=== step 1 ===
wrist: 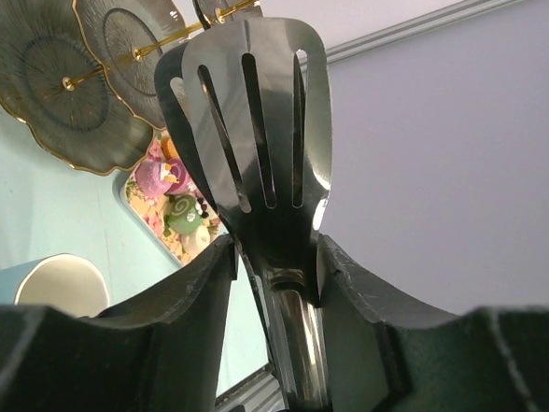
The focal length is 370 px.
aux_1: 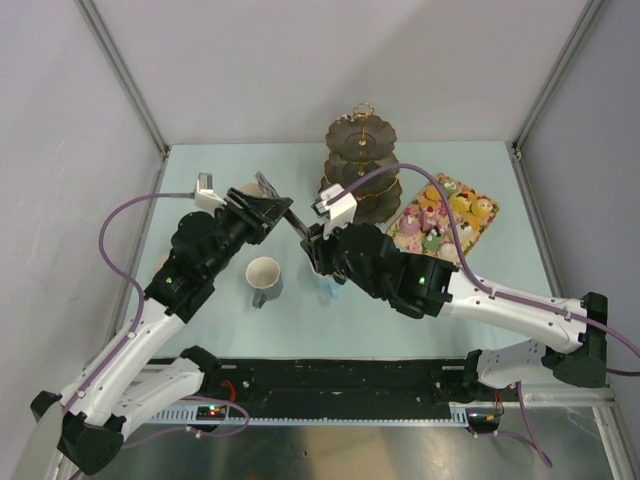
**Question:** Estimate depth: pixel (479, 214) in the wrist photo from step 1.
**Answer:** 29.5 inches

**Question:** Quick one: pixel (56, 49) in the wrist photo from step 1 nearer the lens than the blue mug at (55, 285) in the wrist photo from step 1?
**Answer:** no

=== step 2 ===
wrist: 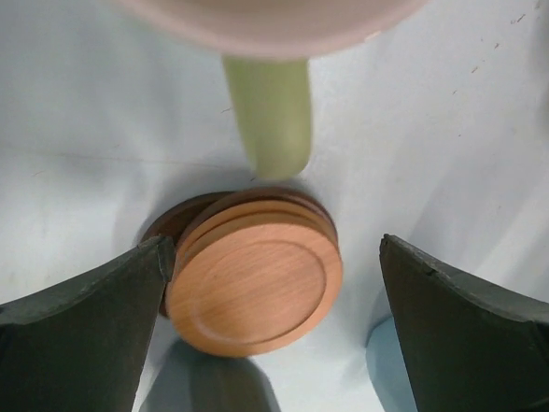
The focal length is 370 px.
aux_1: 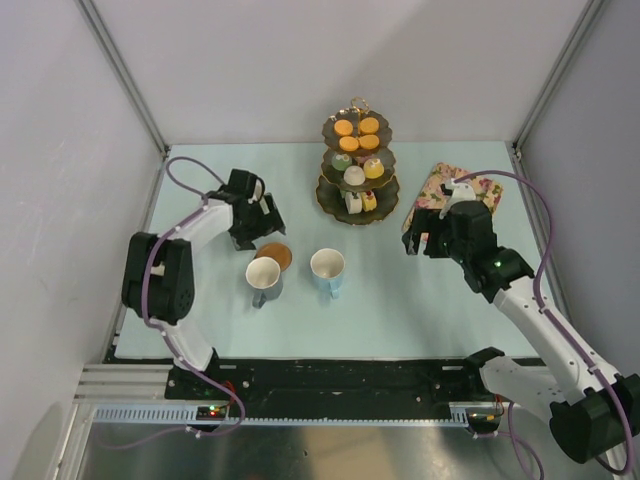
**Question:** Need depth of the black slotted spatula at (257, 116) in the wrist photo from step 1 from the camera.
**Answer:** 4.6 inches

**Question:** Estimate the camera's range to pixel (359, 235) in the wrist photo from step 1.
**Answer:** 33.2 inches

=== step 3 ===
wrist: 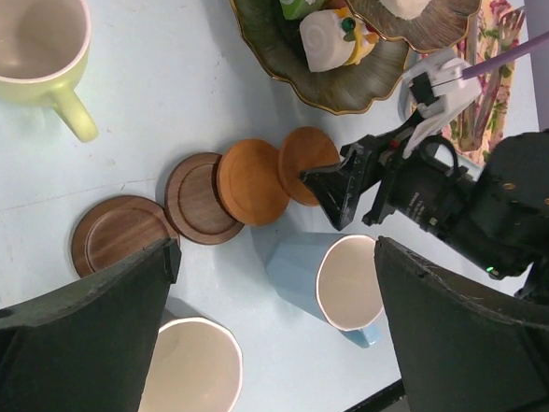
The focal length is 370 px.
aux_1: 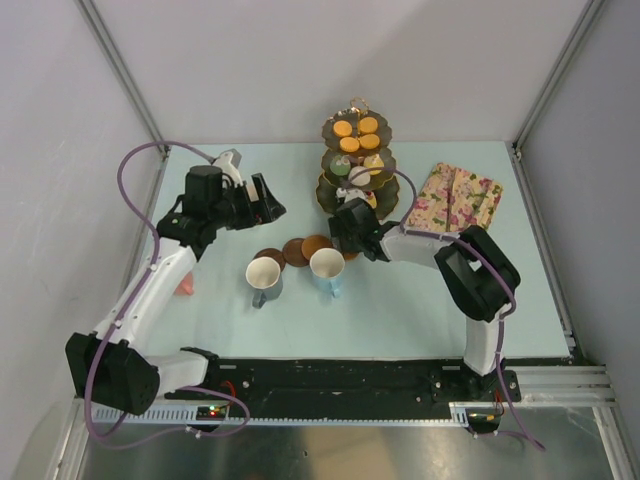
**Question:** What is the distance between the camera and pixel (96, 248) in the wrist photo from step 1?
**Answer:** 18.2 inches

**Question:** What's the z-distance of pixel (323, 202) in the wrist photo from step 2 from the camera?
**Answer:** 8.1 inches

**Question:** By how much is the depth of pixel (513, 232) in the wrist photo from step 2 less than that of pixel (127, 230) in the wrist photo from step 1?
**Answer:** 9.6 inches

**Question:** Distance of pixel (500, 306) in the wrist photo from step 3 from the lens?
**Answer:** 3.0 inches

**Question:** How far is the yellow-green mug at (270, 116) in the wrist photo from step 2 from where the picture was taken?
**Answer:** 3.2 inches

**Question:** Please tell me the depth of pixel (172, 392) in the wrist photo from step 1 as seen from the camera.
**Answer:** 2.8 inches

